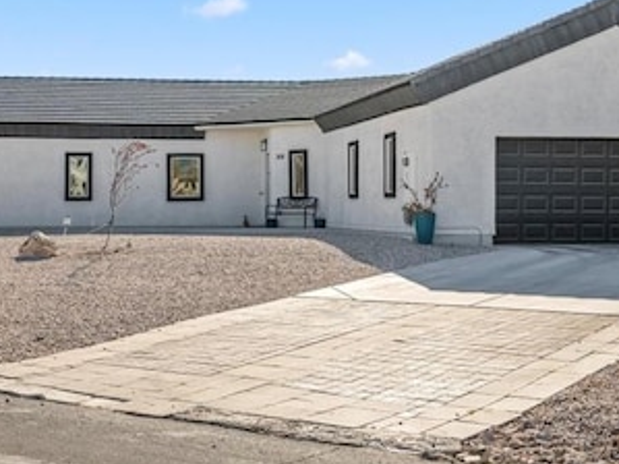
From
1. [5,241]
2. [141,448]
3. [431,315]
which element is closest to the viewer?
[141,448]

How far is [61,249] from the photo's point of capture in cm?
2046

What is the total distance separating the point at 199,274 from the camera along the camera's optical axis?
16.4 metres

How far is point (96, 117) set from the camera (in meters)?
31.2

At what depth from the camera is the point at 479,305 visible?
1354cm

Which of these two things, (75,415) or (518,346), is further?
(518,346)

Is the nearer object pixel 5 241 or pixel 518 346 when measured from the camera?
pixel 518 346

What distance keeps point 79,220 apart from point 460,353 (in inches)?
837

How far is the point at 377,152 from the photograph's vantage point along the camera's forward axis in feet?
78.3

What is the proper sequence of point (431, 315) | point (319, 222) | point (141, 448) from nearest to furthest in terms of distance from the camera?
point (141, 448)
point (431, 315)
point (319, 222)

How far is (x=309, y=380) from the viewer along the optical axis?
9814 millimetres

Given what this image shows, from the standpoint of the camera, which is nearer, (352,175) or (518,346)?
(518,346)

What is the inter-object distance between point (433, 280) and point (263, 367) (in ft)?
19.1

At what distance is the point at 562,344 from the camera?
1099 centimetres

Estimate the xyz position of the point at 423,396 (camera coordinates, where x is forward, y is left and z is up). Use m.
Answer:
(9.08, -0.92, -1.32)

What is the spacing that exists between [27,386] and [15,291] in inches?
226

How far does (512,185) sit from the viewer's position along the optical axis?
20.8 m

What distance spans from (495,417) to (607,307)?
5.14 meters

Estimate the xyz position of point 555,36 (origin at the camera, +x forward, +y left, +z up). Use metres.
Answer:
(20.60, -4.58, 3.64)

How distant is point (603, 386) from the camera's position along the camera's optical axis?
9158mm

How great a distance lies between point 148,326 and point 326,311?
2.17 m

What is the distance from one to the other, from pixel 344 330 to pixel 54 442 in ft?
16.8

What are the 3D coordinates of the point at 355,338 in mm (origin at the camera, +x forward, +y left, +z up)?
(11708, -474, -1109)
